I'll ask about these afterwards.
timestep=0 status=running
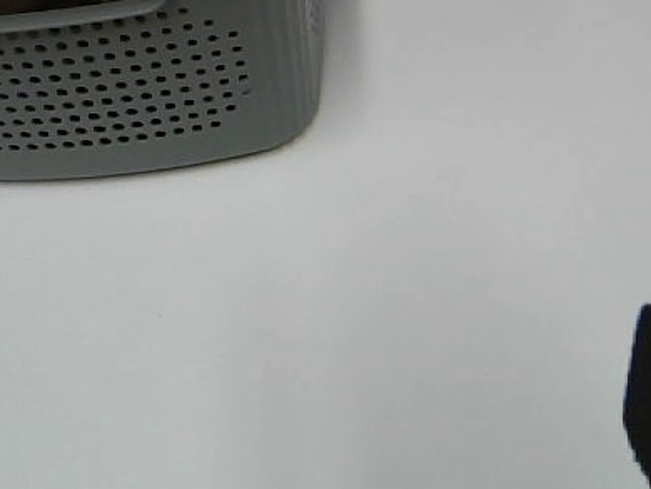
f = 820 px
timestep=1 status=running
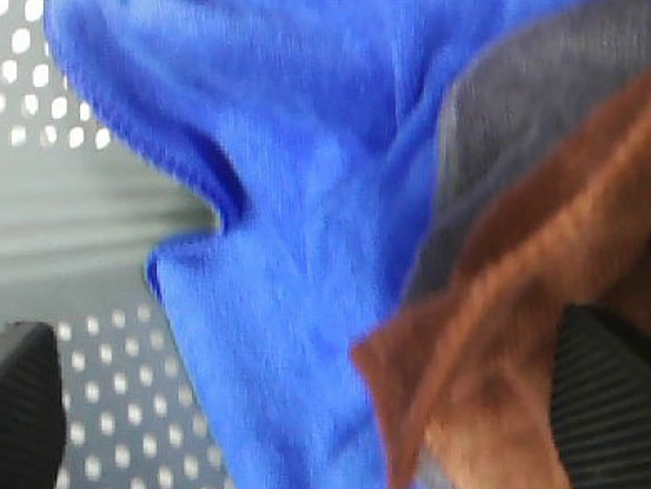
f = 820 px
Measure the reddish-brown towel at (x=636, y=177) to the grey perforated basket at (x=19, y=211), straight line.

Going straight from the reddish-brown towel at (x=636, y=177) to the grey perforated basket at (x=19, y=211) covers 0.192 metres.

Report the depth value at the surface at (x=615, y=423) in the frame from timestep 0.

The distance from the camera to the surface at (x=615, y=423) in the frame from timestep 0 is 0.374 metres.

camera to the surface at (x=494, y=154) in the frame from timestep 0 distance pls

The range from the camera to the surface at (x=494, y=154) in the frame from timestep 0 is 0.466 metres.

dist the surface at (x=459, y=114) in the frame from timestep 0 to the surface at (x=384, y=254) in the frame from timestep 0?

Measured point to point, the surface at (x=459, y=114) in the frame from timestep 0 and the surface at (x=384, y=254) in the frame from timestep 0 are 0.109 metres apart.

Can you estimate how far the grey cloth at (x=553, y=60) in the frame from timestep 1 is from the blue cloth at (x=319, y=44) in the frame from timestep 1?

A string stretched from the blue cloth at (x=319, y=44) in the frame from timestep 1 to the grey cloth at (x=553, y=60) in the frame from timestep 1 would measure 0.068 metres.

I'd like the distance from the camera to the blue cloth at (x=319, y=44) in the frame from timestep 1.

The distance between the lens and the blue cloth at (x=319, y=44) in the frame from timestep 1 is 0.215 metres.

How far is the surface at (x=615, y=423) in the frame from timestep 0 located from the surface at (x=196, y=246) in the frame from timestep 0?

Between the surface at (x=615, y=423) in the frame from timestep 0 and the surface at (x=196, y=246) in the frame from timestep 0, the distance is 0.222 metres.

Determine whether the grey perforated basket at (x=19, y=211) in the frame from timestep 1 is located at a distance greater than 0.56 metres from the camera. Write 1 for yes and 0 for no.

0

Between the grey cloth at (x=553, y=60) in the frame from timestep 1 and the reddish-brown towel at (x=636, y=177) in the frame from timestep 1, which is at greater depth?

Out of the grey cloth at (x=553, y=60) in the frame from timestep 1 and the reddish-brown towel at (x=636, y=177) in the frame from timestep 1, the one further from the camera is the grey cloth.

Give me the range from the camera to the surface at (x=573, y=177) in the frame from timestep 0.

The z-distance from the camera to the surface at (x=573, y=177) in the frame from timestep 0 is 0.452 metres.

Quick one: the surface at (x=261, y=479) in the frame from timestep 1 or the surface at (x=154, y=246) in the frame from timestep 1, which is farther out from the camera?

Checking the surface at (x=154, y=246) in the frame from timestep 1 against the surface at (x=261, y=479) in the frame from timestep 1, the farther from the camera turns out to be the surface at (x=154, y=246) in the frame from timestep 1.

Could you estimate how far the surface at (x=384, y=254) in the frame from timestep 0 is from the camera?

The surface at (x=384, y=254) in the frame from timestep 0 appears at a camera distance of 0.434 metres.

